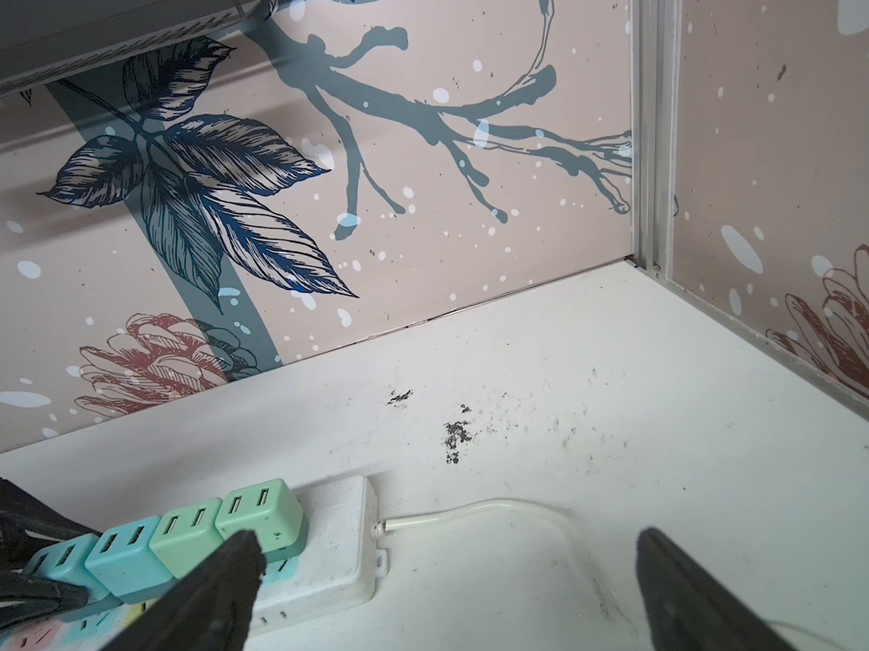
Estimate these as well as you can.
the blue plug seen at (52,560) from fingertips, gripper axes - 247 millimetres left; 143 millimetres down; 94 millimetres forward.
